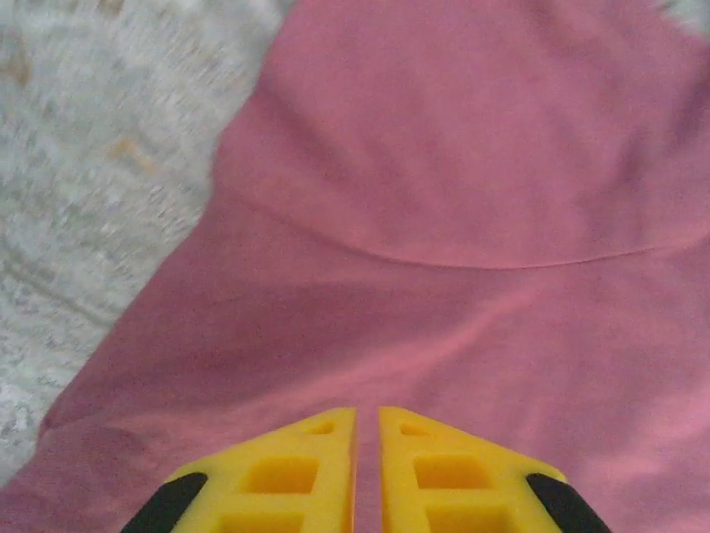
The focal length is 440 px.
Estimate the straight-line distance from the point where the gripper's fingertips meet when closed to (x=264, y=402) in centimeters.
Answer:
4.8

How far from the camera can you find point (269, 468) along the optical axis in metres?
0.071

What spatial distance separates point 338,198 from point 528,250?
0.224 feet

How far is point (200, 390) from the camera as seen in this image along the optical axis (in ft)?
0.414

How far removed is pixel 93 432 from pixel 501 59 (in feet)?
0.580

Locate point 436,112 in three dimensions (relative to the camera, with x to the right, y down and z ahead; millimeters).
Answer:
(26, -53, 148)

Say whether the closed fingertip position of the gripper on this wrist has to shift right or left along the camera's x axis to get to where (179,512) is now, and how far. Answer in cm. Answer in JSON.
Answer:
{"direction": "left", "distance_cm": 2.4}

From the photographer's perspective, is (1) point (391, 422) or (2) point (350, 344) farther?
(2) point (350, 344)

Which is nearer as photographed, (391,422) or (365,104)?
(391,422)

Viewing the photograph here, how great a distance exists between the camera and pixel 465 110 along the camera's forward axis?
5.92 inches

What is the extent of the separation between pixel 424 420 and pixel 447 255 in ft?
0.239

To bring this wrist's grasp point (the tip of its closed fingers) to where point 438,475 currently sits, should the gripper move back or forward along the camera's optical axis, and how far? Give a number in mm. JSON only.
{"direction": "back", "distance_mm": 21}

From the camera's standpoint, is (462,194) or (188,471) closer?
(188,471)

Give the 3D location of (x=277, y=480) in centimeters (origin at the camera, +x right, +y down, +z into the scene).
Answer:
(-1.4, 3.5, 7.2)

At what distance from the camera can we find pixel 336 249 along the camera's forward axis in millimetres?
137

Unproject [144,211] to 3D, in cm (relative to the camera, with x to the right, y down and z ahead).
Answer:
(-6.3, -1.6, 12.7)

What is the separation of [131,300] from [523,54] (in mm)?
155

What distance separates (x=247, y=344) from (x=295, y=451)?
0.210ft

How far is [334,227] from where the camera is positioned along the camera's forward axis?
138 mm

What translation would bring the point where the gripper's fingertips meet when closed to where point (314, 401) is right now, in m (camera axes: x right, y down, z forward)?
(-0.015, 0.006, 0.040)

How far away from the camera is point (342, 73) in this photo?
142 mm

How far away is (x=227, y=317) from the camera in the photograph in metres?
0.129

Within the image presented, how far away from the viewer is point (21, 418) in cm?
11.7

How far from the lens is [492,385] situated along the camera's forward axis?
14.4 cm
